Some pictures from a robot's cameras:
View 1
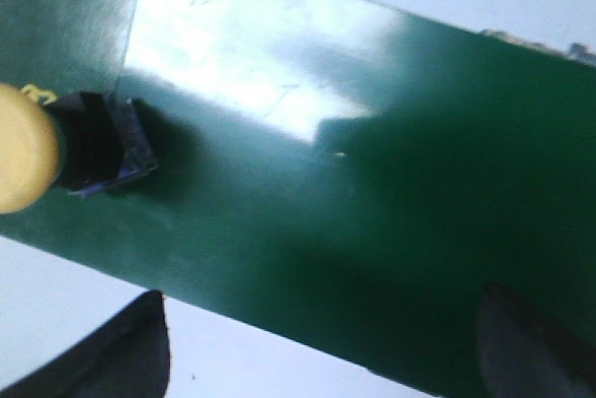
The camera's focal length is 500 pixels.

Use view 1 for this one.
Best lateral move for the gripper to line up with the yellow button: left.
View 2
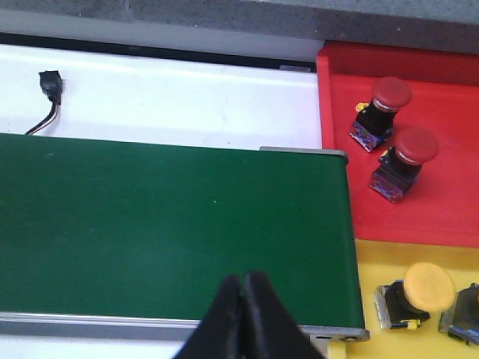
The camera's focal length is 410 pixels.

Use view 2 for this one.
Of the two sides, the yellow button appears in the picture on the right.
